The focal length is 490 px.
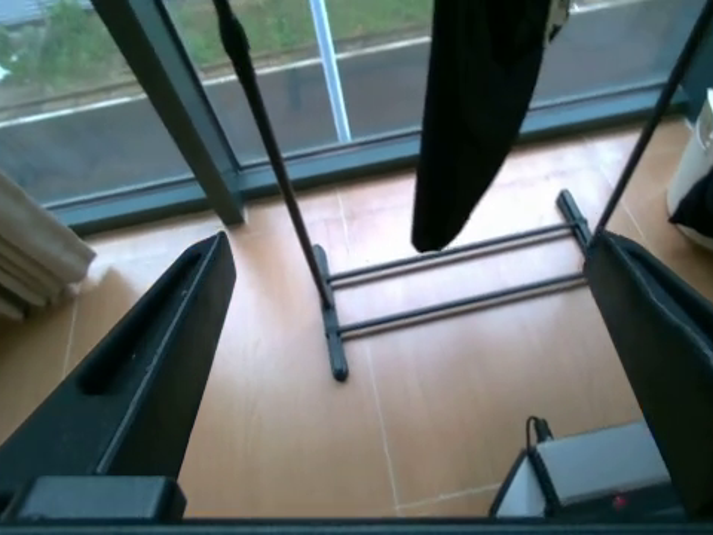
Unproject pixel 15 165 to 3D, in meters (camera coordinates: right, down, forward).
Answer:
(-0.856, -0.256, 1.253)

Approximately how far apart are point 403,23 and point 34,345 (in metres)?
1.236

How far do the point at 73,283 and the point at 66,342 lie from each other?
0.554ft

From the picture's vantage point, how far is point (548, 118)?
55.46 inches

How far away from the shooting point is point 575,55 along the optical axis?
133.1 centimetres

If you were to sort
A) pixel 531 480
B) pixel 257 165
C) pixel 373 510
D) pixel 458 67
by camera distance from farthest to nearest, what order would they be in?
pixel 257 165
pixel 373 510
pixel 531 480
pixel 458 67

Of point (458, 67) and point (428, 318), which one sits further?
point (428, 318)

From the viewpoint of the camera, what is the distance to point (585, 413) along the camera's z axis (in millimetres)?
1099

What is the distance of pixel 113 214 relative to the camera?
1.362m

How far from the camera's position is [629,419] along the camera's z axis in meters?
1.087

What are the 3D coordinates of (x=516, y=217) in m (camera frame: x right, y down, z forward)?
(0.434, -0.136, 1.306)

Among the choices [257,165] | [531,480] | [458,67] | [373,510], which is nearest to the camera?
[458,67]

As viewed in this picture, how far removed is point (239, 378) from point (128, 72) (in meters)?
0.755

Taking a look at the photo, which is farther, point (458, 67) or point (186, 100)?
point (186, 100)

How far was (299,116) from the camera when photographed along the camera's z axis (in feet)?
4.400

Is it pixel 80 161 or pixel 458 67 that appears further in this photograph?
pixel 80 161

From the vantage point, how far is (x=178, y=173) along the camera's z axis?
138.2 centimetres

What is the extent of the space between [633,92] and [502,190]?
53.5cm

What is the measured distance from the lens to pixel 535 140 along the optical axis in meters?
1.422

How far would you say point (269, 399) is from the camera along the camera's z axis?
3.856 feet

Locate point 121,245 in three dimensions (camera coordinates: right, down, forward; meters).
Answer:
(-0.658, -0.061, 1.388)

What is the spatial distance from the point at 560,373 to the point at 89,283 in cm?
125.1

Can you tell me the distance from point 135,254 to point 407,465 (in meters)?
0.916
